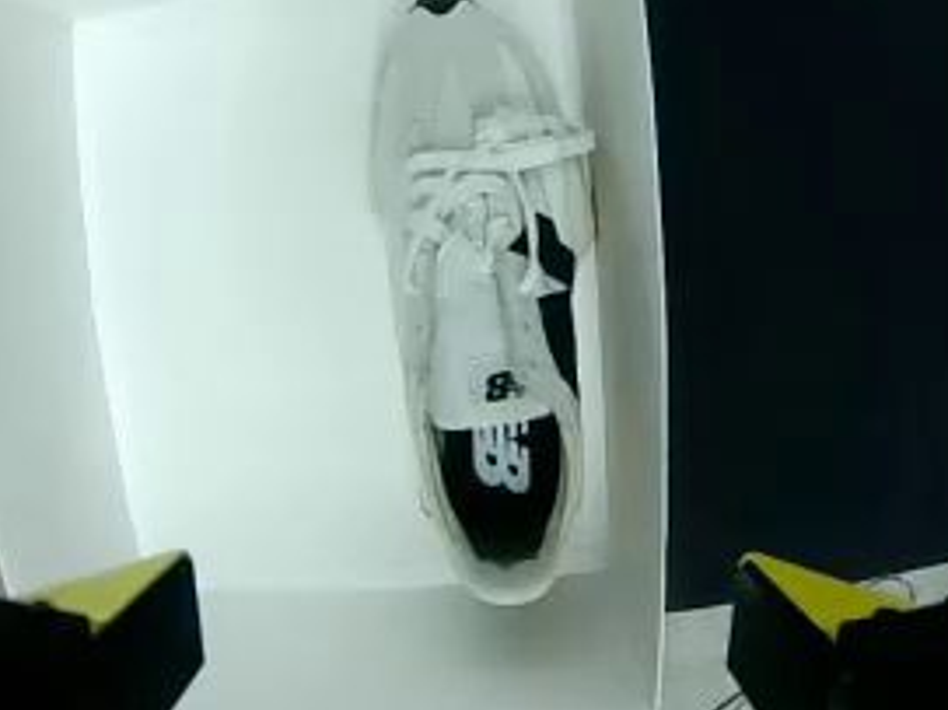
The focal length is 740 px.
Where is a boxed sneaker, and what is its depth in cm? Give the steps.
Location: (494, 309)
Edges: (393, 297), (571, 297)
Apparent span = 571 - 393 = 178 px
Physical span ~ 8.4 cm
Depth = focal length * physical span / apparent span = 740 * 8.4 / 178 = 34.9 cm
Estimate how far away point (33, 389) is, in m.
0.34
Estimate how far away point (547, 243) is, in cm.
34.3
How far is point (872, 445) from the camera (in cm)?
41.2
